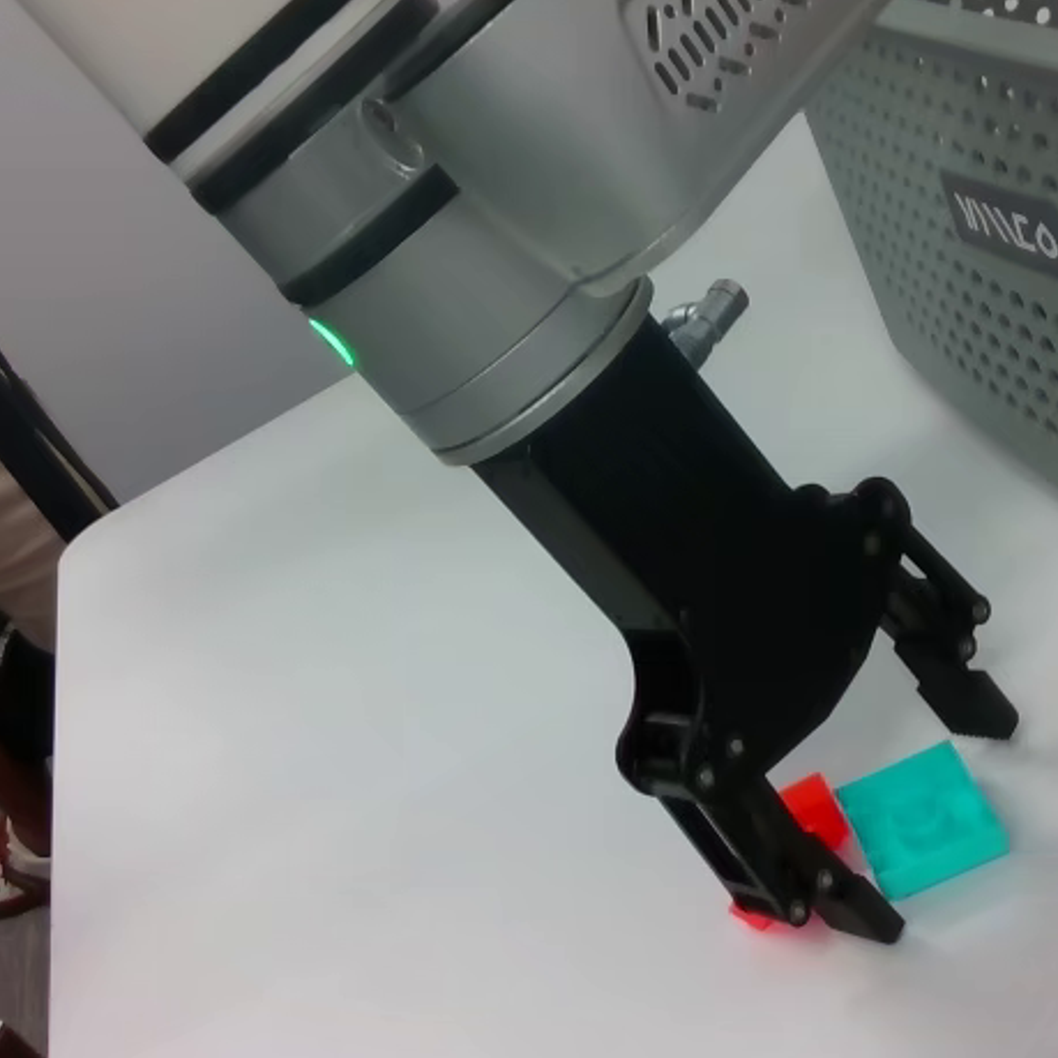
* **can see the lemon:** No
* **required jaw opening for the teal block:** 32 mm
